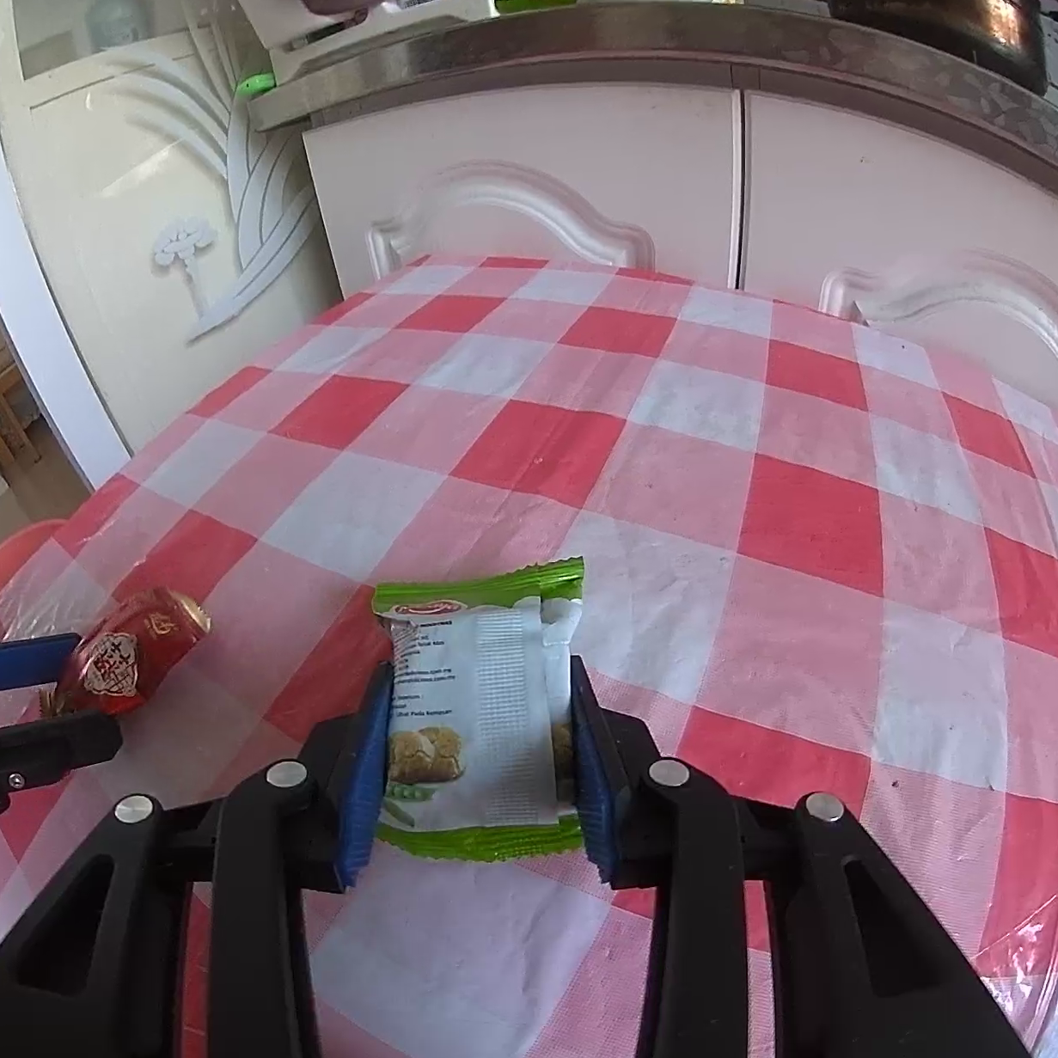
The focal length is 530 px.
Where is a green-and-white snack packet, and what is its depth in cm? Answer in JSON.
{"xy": [479, 749], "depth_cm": 9.6}
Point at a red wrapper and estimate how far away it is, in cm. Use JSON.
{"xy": [125, 656], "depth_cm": 13.9}
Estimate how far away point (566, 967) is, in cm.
8.8
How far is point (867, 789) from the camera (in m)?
0.098
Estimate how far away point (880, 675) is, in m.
0.118
